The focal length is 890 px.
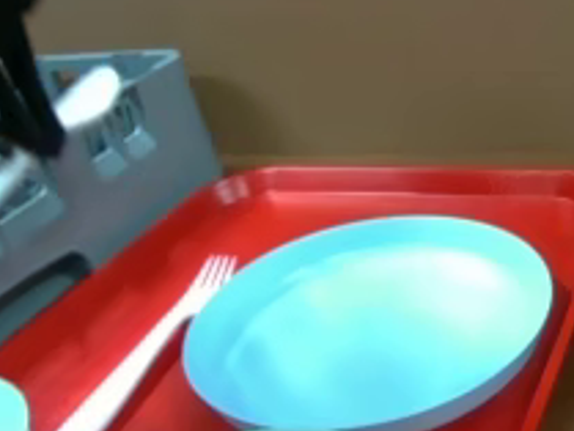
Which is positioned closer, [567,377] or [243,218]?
[567,377]

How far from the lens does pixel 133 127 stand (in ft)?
2.07

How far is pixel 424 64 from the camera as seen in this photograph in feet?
2.06

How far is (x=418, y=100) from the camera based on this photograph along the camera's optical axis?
0.65 m

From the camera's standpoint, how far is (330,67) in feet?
2.19

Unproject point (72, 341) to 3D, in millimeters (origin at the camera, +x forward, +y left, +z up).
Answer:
(526, 114, -69)

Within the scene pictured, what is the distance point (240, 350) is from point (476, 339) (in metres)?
0.12

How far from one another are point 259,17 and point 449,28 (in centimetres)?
14.7

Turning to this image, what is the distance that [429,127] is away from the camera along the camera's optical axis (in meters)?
0.65

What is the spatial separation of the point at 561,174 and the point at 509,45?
10.6 cm

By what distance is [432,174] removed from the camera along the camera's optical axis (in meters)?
0.58

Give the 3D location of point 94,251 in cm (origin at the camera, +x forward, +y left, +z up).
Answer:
(59.2, 11.6, -2.2)

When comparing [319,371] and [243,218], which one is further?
[243,218]

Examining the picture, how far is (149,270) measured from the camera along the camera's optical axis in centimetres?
58.6

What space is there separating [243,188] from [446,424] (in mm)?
305

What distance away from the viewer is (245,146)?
2.425ft

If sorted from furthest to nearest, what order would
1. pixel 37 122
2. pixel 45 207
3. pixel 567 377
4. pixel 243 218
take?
pixel 243 218, pixel 45 207, pixel 37 122, pixel 567 377

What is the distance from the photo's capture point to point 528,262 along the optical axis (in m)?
0.45

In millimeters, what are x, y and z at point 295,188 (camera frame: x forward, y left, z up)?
(639, -8, 20)

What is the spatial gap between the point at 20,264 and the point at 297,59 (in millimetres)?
250

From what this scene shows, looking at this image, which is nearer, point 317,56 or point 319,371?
point 319,371

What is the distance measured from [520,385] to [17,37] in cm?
27.1

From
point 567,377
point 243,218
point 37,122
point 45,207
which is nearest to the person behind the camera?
point 567,377
